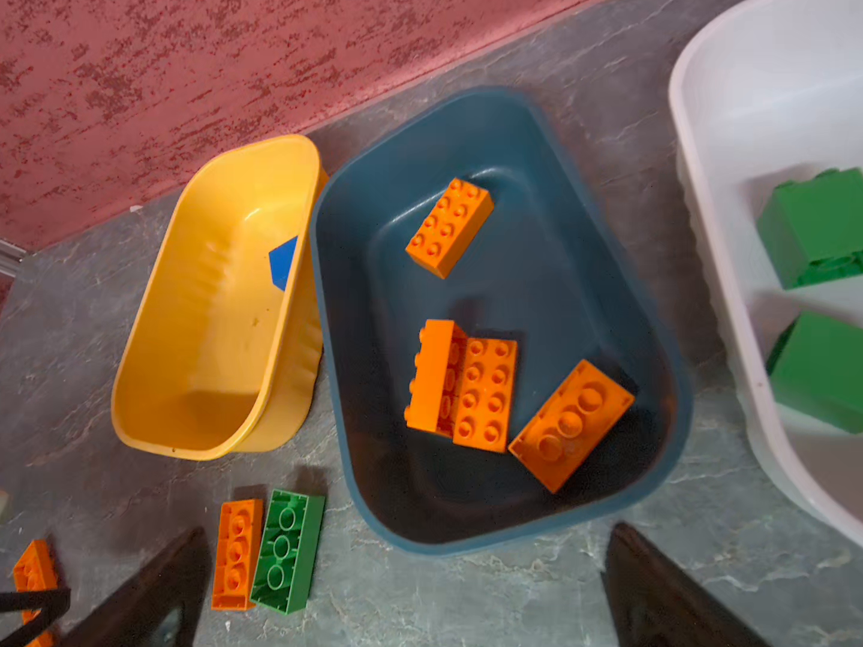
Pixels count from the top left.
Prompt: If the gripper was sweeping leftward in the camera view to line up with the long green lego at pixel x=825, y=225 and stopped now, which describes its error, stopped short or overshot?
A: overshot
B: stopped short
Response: A

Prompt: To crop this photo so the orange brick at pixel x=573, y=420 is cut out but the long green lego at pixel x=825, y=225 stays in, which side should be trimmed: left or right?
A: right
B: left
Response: B

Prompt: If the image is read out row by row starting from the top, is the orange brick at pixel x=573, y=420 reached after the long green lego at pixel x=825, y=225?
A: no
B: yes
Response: B

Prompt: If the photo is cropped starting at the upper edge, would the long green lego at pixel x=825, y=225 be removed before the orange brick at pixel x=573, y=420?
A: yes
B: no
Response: A

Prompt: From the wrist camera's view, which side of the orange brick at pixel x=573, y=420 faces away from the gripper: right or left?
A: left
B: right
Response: B

